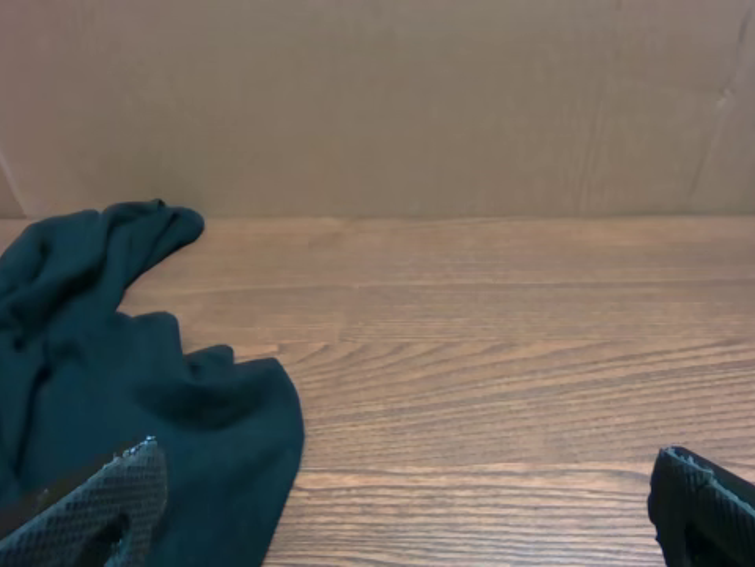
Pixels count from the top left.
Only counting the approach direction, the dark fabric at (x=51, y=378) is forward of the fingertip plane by 191 millimeters.
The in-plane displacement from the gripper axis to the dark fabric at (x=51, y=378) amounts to 228 millimeters to the left and 123 millimeters down.
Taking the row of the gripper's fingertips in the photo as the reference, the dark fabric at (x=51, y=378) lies above it.
